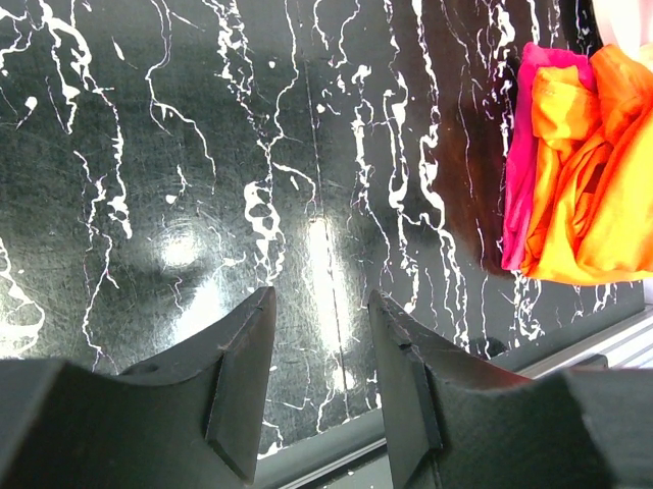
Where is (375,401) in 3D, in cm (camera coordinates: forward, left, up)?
(34.4, -4.2, -13.3)

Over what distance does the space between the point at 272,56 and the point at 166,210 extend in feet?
0.457

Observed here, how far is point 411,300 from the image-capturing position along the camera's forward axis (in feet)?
1.189

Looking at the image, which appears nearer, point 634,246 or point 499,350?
point 634,246

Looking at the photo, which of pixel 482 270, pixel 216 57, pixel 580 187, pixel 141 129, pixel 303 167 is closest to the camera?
pixel 141 129

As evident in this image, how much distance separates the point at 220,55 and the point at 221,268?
0.149 meters

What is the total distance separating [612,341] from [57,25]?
679 mm

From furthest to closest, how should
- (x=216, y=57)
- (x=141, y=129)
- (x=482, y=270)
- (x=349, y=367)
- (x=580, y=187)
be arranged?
(x=482, y=270) → (x=580, y=187) → (x=349, y=367) → (x=216, y=57) → (x=141, y=129)

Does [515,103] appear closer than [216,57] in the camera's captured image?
No

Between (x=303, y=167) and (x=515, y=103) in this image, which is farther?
(x=515, y=103)

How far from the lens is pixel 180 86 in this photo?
0.263 meters

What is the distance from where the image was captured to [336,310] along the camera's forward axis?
0.323m

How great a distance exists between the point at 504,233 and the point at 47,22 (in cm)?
41.3

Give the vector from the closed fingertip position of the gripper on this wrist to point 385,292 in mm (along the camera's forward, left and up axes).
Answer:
(198, -52, -20)

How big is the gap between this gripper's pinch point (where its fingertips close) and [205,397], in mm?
85

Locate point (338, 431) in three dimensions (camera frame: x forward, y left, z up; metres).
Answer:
(0.328, -0.008, -0.152)

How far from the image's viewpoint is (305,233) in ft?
1.016

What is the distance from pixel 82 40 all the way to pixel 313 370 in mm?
271

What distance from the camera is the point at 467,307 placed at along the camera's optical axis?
39.9cm

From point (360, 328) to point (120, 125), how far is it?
0.231 m

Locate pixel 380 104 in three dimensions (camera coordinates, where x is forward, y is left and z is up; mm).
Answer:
(344, -45, 125)

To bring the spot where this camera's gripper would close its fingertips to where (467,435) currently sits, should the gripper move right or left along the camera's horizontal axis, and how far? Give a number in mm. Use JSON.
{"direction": "right", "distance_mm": 21}

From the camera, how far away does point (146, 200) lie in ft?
0.831

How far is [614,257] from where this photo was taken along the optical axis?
1.232 feet

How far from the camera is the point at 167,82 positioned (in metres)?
0.259

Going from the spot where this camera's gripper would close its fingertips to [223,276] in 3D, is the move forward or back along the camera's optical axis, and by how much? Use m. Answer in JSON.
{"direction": "forward", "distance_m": 0.130}

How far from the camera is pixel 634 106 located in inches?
13.44
